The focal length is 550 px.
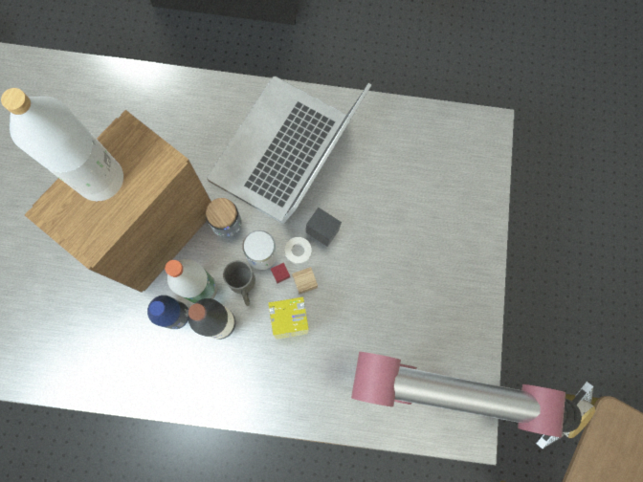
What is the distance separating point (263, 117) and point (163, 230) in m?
0.429

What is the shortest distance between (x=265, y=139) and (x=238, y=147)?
0.071m

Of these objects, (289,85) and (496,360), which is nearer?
(496,360)

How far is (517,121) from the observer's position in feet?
8.000

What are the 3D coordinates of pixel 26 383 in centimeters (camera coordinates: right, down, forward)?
(-67.2, 32.6, 123.4)

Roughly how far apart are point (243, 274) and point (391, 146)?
49.6cm

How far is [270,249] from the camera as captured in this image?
1213 mm

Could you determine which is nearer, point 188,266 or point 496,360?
point 188,266

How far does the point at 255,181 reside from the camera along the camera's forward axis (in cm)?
134.7

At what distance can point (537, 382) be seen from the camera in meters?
2.198

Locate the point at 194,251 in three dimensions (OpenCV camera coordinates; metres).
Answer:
(-0.307, 0.027, 1.316)

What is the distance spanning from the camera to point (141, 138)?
1017 mm

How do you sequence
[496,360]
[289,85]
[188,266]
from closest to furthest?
[188,266] → [496,360] → [289,85]

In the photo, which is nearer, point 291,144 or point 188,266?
point 188,266

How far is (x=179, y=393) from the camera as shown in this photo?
4.081ft

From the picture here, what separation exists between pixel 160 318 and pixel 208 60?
1.634 metres

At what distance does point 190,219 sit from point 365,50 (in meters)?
1.575

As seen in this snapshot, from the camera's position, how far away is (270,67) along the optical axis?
96.27 inches

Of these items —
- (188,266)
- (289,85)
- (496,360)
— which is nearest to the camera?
(188,266)

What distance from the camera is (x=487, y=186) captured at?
1383mm

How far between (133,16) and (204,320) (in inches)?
77.35

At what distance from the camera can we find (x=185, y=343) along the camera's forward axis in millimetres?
1268

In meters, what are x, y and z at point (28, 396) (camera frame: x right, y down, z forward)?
(-0.665, 0.352, 1.228)
